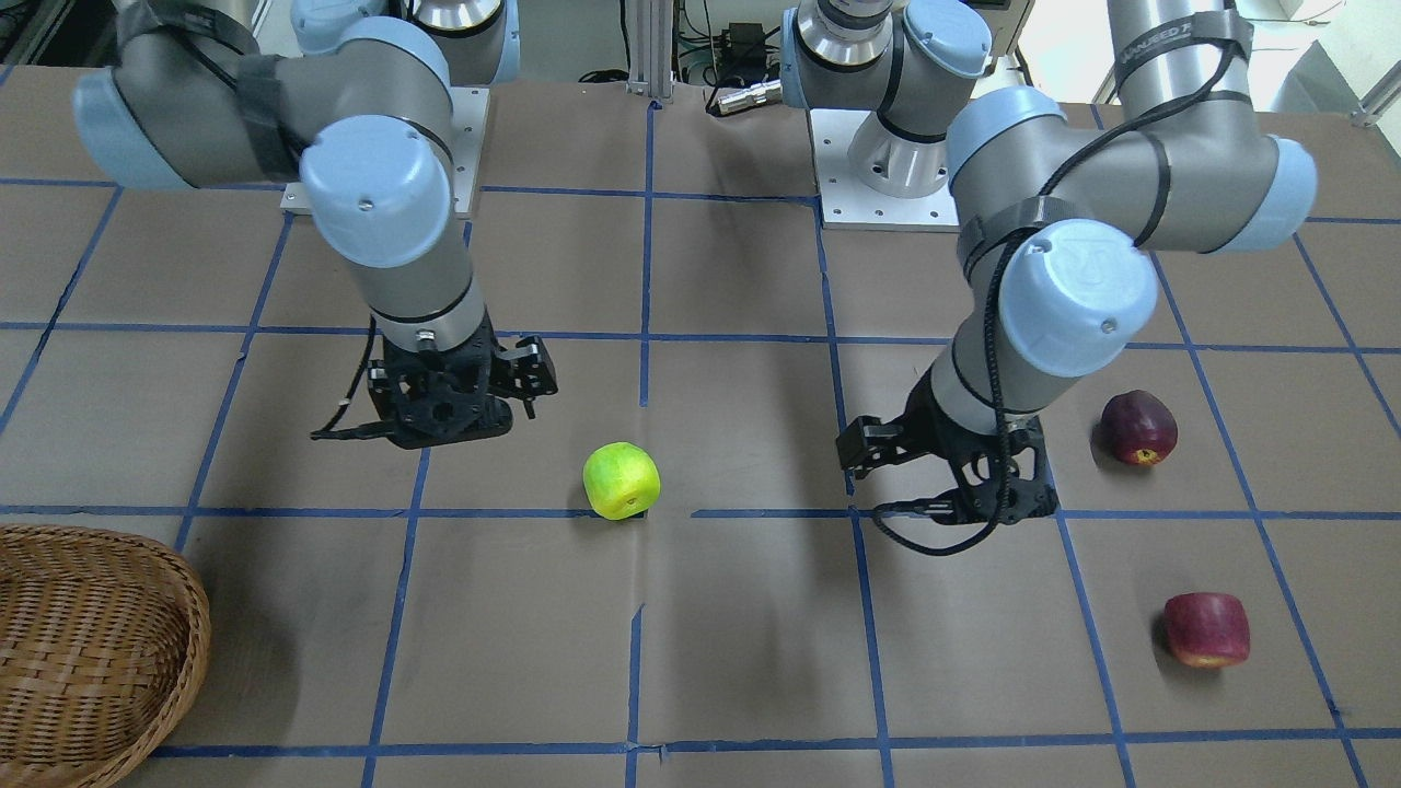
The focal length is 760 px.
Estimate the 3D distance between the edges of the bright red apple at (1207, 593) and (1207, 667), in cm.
7.3
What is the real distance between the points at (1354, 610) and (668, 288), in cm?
86.4
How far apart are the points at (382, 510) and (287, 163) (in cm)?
44.6
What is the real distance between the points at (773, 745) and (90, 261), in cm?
103.6
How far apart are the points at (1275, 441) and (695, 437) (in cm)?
71.6
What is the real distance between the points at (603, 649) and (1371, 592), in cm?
84.4
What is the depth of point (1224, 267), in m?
1.075
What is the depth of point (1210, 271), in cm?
106.8
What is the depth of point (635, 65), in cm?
114.5
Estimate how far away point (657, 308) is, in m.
0.992
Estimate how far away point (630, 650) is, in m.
0.777
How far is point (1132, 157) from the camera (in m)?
0.462
